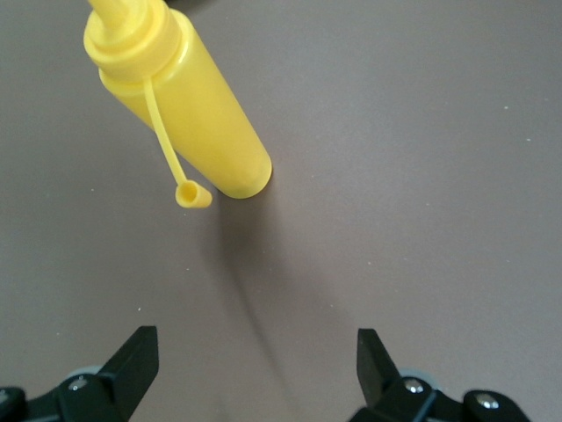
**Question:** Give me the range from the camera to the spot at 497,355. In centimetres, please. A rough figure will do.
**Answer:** 20 cm

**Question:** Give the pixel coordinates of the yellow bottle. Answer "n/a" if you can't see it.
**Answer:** 189,105

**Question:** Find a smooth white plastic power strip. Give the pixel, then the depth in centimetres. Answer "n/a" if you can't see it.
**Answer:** n/a

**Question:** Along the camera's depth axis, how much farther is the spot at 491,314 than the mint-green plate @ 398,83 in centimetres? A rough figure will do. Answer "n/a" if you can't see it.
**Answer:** n/a

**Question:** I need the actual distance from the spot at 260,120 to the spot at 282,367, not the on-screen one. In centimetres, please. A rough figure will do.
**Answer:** 19 cm

